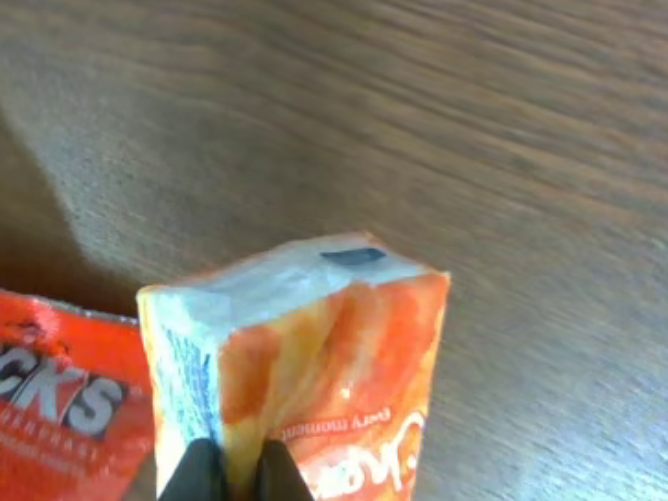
Now determine: the spot at pixel 346,199 or the spot at pixel 162,387, which is farther from the camera?
=> spot at pixel 346,199
Can you tell how far the spot at pixel 656,17 is from the camera? (in millimeters) Just the number.
=> 154
Guess how far the spot at pixel 56,72 is from the lens. (in millimeters) Just the number.
=> 185
In this image, is the spot at pixel 565,83 over 79 mm away from the camera? (Y/N)
=> Y
What is the distance between the camera and the spot at pixel 48,308? (in millimeters) Just the number.
=> 183
How far apart are the spot at pixel 56,72 and the spot at pixel 162,387 in real space, point to point? (in millimeters) Just the number.
=> 141
